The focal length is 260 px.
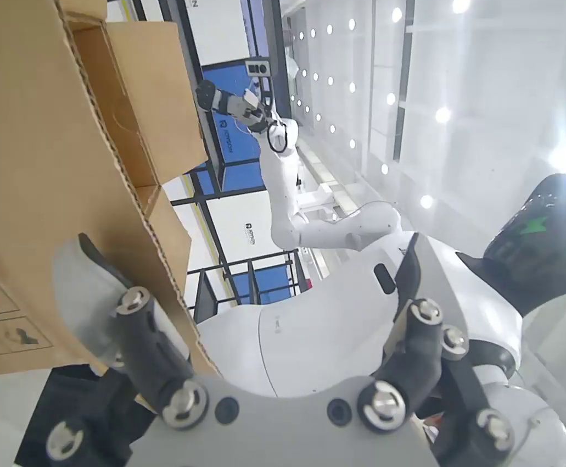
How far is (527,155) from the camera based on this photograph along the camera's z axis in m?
3.684

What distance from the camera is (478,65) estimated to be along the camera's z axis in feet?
12.066

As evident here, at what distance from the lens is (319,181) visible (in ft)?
22.040

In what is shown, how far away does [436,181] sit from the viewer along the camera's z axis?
4.884m

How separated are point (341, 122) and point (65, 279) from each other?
7029mm

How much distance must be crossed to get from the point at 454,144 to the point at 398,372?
18.116ft

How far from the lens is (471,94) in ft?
12.905

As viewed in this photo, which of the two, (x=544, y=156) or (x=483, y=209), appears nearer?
(x=544, y=156)

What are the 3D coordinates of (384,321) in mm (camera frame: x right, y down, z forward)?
(163, 142, 424)

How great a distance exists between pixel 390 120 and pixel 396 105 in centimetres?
31.9

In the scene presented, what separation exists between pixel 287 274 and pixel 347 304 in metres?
3.466

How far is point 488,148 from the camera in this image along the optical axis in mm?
4066

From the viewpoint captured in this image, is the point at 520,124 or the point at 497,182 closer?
the point at 520,124

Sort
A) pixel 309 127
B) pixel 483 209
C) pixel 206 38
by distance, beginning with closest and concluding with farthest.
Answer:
1. pixel 206 38
2. pixel 483 209
3. pixel 309 127

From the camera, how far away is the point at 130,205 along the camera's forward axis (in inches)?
4.74

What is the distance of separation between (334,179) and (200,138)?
6560 millimetres

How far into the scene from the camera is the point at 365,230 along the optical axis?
66.6cm

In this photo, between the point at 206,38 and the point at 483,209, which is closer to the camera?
the point at 206,38

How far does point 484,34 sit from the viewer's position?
344.6cm

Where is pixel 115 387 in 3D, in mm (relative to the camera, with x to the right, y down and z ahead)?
(-52, 47, 79)

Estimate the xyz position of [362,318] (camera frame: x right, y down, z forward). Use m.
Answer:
(0.137, 0.147, 0.456)

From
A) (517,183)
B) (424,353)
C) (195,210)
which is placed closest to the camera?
(424,353)

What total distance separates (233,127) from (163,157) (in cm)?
279.1
